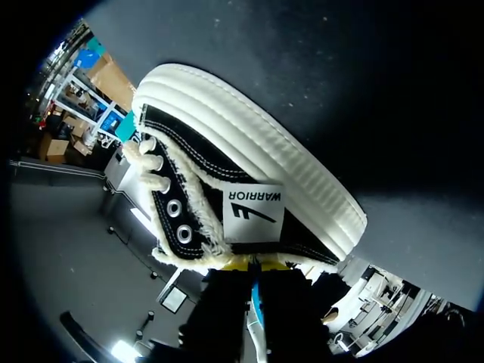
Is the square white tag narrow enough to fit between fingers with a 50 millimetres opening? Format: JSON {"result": true}
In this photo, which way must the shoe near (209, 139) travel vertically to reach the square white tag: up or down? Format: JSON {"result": "down"}
